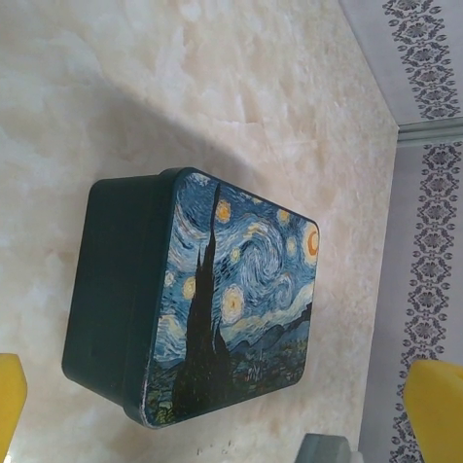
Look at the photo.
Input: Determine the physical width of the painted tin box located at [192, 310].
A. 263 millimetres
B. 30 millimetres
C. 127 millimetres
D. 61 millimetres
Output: C
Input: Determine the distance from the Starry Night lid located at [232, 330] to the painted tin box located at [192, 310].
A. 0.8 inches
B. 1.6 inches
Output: B
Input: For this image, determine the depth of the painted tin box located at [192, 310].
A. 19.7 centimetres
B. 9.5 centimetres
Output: A
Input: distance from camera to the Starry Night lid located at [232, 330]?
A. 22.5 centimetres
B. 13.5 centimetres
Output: A
